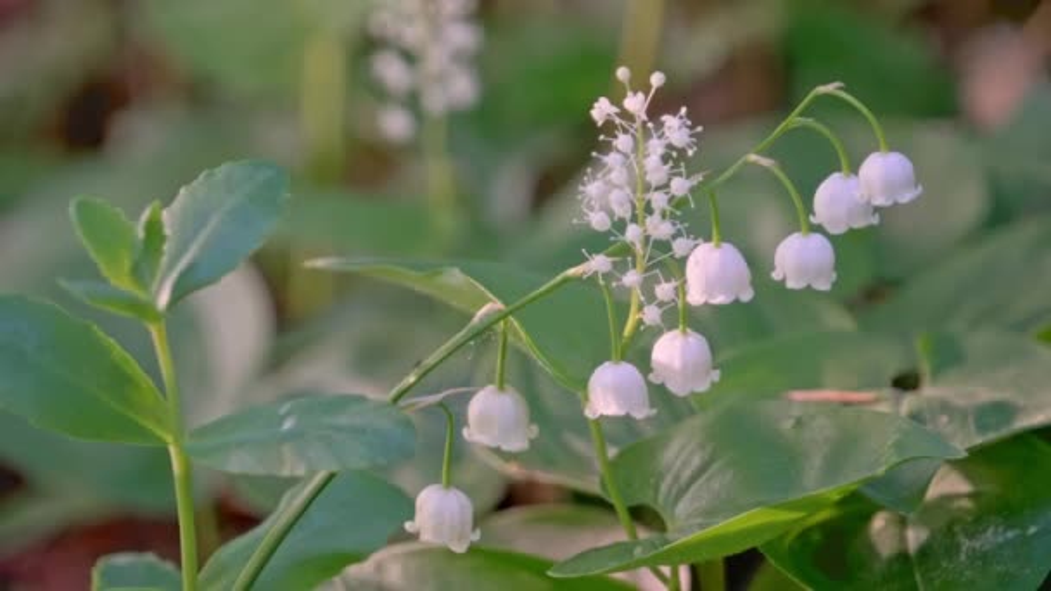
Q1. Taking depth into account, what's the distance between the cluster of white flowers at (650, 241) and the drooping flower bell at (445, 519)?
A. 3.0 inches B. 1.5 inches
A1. B.

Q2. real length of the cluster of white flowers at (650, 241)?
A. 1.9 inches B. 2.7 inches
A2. B.

